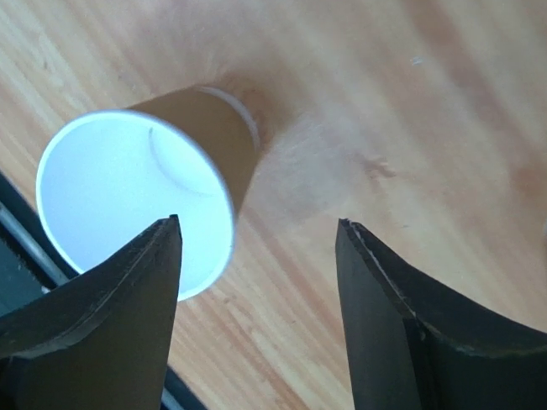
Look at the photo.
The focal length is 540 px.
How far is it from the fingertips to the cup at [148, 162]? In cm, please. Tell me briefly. About 17.1 cm from the cup at [148, 162].
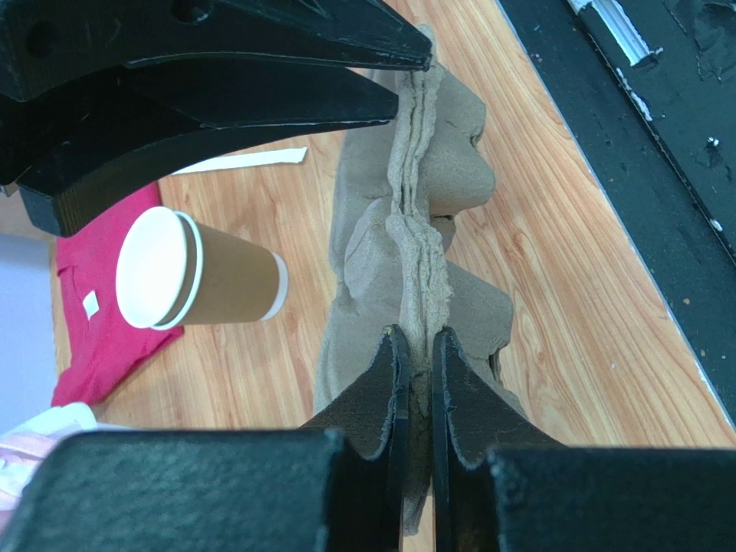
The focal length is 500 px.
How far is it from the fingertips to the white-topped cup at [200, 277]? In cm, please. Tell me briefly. About 25.1 cm from the white-topped cup at [200, 277].
